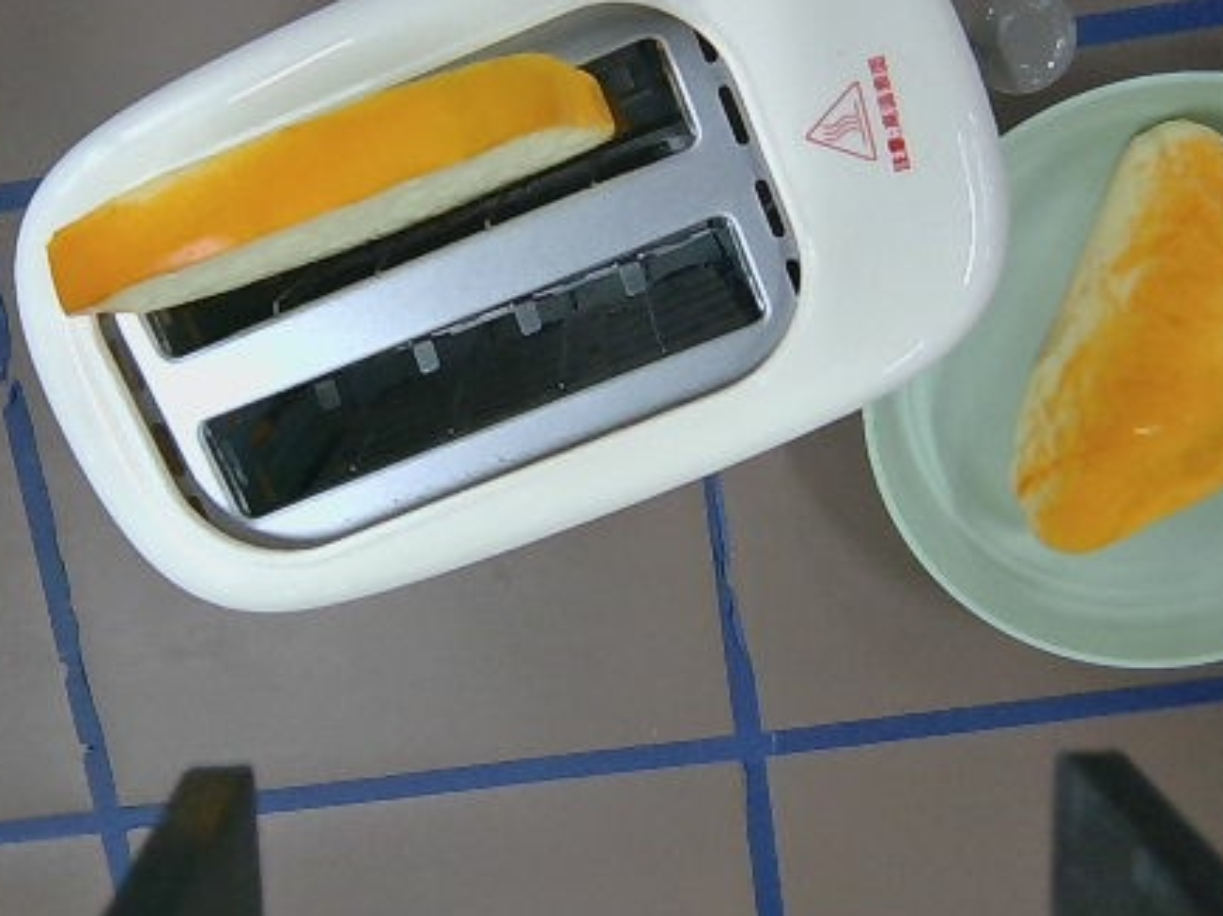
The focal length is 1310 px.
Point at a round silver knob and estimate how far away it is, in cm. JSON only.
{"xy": [1027, 35], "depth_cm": 29.5}
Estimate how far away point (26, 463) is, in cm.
47.7
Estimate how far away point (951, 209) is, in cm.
28.2
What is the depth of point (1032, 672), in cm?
47.3
